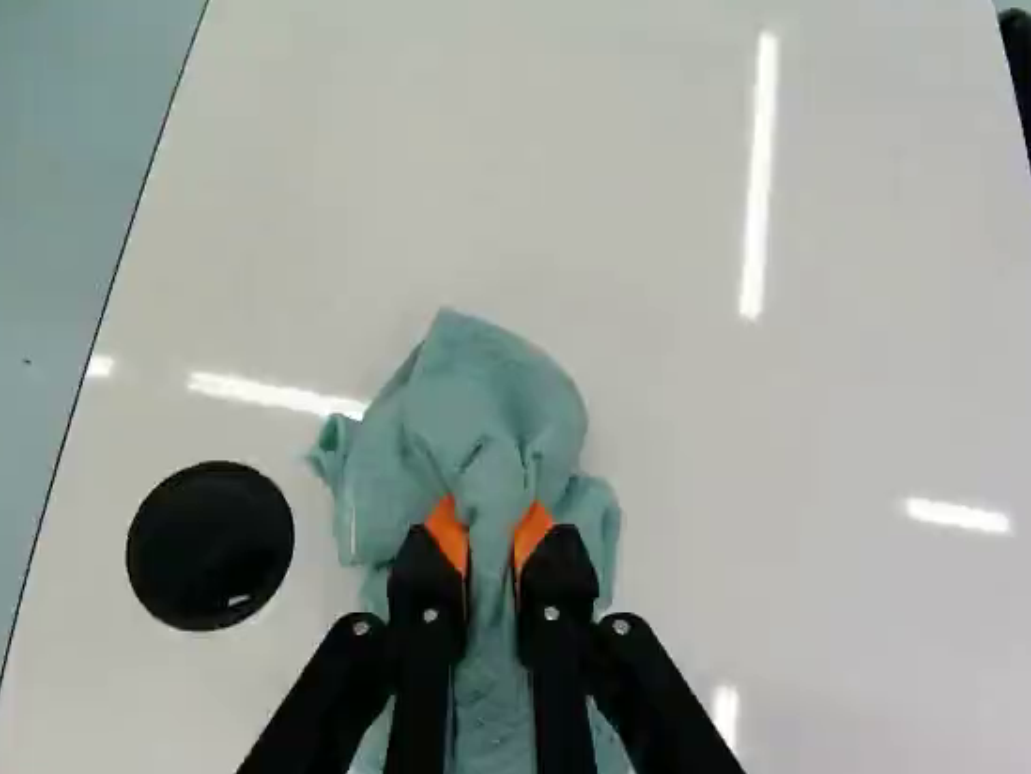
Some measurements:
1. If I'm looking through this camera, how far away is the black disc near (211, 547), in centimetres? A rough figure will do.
Around 24 centimetres.
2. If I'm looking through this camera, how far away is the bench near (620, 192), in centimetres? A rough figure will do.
Around 29 centimetres.
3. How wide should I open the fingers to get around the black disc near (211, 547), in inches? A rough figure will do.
Around 4 inches.
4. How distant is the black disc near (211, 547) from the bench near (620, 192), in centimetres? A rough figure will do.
Around 33 centimetres.
